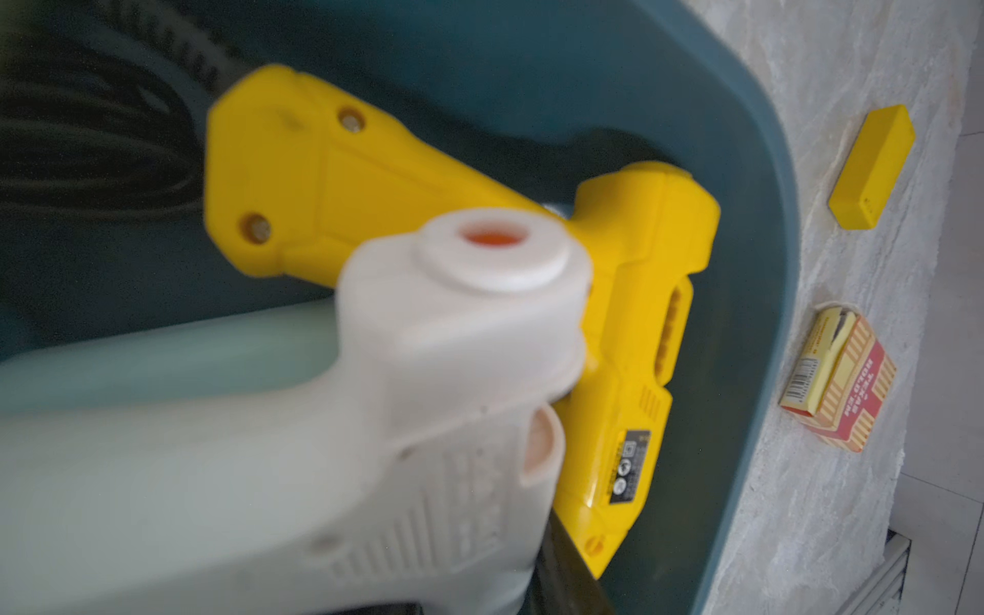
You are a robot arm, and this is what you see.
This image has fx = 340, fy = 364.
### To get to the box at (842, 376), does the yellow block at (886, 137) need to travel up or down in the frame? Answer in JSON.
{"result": "down"}

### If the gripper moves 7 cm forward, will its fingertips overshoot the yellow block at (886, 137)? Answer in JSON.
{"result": false}

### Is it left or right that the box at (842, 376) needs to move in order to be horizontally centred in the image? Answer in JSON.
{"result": "left"}

